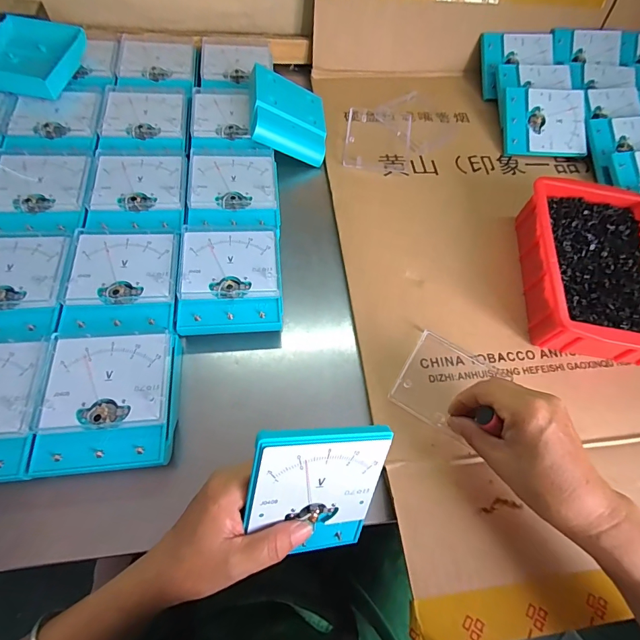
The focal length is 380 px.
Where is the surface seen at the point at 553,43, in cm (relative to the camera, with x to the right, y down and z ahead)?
(36.0, -42.6, 57.6)

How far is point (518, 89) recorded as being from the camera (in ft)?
1.717

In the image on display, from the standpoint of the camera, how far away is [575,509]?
0.798 feet

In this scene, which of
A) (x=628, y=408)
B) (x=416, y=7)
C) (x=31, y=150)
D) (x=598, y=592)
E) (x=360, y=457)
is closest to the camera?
(x=360, y=457)

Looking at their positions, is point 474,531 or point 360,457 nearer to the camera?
point 360,457

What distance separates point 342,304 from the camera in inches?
16.20

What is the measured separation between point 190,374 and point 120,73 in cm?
42.8

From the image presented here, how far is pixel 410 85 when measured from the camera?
1.881ft

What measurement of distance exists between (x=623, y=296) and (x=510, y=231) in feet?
0.450

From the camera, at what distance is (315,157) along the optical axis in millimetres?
491

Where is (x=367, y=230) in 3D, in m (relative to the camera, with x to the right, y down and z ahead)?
(0.056, -0.107, 0.449)

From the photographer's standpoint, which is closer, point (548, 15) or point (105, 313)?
point (105, 313)

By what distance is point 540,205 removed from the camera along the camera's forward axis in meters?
0.410

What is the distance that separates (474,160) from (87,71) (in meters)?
0.529

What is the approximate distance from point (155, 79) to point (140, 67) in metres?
0.027

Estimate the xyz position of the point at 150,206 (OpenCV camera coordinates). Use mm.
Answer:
(-185, -124, 407)

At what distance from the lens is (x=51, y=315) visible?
34.2 cm

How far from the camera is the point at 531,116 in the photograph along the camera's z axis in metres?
0.522

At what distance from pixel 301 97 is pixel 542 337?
421mm

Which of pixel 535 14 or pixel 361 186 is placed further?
pixel 535 14

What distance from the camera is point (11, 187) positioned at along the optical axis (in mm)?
390

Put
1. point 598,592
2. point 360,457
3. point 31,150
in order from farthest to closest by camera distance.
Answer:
point 31,150, point 598,592, point 360,457

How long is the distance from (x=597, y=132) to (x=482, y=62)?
200 mm
